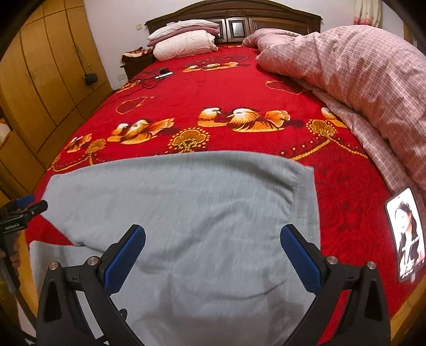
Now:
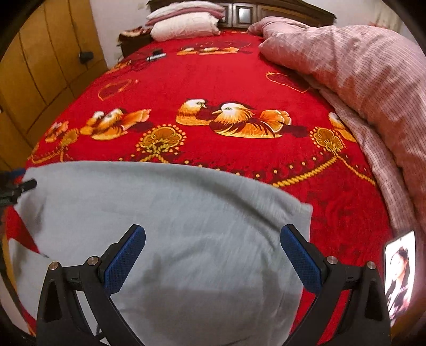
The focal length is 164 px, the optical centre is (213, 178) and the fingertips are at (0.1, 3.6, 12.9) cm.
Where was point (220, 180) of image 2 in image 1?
[243, 157]
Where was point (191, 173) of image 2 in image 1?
[219, 156]
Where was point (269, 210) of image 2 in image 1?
[282, 173]
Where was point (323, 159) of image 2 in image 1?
[318, 141]
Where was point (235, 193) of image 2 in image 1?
[255, 165]
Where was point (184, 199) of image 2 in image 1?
[216, 176]
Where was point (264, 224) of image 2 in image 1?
[280, 186]
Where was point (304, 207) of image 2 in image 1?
[307, 167]
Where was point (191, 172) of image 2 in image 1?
[219, 155]
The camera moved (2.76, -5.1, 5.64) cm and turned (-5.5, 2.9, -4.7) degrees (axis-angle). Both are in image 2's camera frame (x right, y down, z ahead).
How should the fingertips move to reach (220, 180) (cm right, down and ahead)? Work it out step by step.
Same point in image 1: (243, 157)
Lens distortion: small
With the camera's turn undone = (243, 157) rotated by (5.5, -2.9, 4.7) degrees = (237, 143)
Parallax in y = 143 - 180 = -37 px
Pixels from centre = 143 - 178 = -35 px
Depth = (focal length * move down - pixels from centre * move ahead) / parallax = (164 * (-5.1) - (-35) * 5.64) / (-37) = (-836.4 - (-197.4)) / (-37) = -639 / (-37) = 17.3 cm
Right of the camera = (x - centre x) * depth / focal length = (220 - 213) * 17.3 / 164 = 0.7 cm
Down from the camera = (y - centre y) * depth / focal length = (180 - 178) * 17.3 / 164 = 0.2 cm
From the fingertips = (right, down, depth) - fingertips = (0.7, 0.2, 17.3) - (0.1, 3.6, 12.9) = (0.6, -3.4, 4.4) cm
Is that point where the fingertips would close? no
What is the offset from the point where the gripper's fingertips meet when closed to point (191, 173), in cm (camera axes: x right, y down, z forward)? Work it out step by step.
Same point in image 1: (219, 156)
Lens distortion: small
With the camera's turn undone = (219, 156) rotated by (5.5, -2.9, 4.7) degrees = (213, 140)
Parallax in y = 140 - 173 = -33 px
Pixels from centre = 140 - 178 = -38 px
Depth = (focal length * move down - pixels from centre * move ahead) / parallax = (164 * (-5.1) - (-38) * 5.64) / (-33) = (-836.4 - (-214.32)) / (-33) = -622.08 / (-33) = 18.9 cm
Right of the camera = (x - centre x) * depth / focal length = (191 - 213) * 18.9 / 164 = -2.5 cm
Down from the camera = (y - centre y) * depth / focal length = (173 - 178) * 18.9 / 164 = -0.6 cm
From the fingertips = (right, down, depth) - fingertips = (-2.5, -0.6, 18.9) - (0.1, 3.6, 12.9) = (-2.6, -4.2, 6.0) cm
Is that point where the fingertips would close? no
